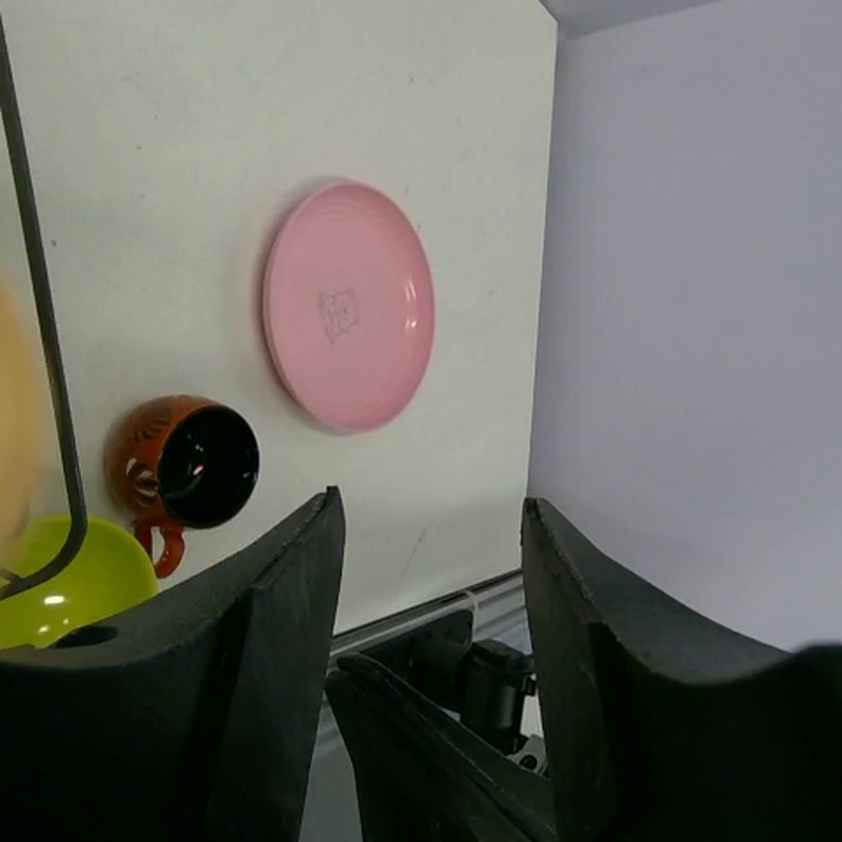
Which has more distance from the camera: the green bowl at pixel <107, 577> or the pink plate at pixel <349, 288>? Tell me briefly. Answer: The pink plate is further away.
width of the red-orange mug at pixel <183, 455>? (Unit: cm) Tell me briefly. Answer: That'd be about 8.3 cm.
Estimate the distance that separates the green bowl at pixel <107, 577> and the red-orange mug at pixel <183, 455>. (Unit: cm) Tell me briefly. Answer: My estimate is 9.0 cm.
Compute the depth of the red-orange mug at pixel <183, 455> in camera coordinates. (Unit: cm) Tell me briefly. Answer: Roughly 43.5 cm.
